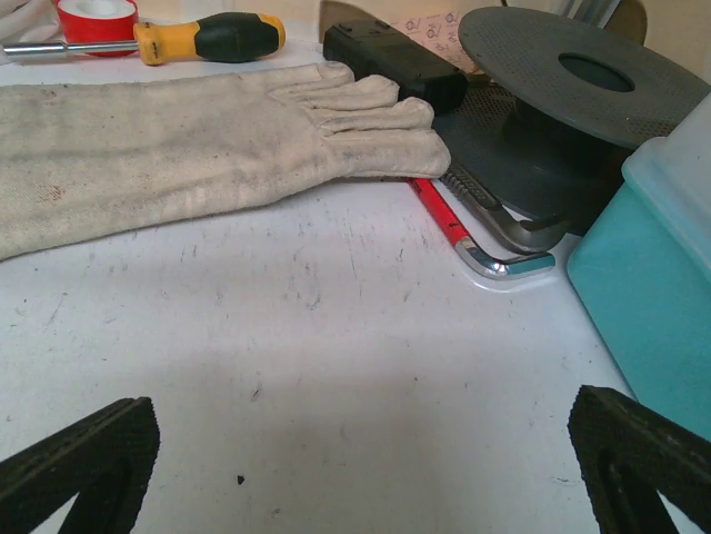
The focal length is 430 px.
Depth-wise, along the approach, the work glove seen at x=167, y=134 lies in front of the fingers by 6.9 inches.
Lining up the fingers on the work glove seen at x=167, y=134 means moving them 4.2 inches to the left and 1.2 inches up.
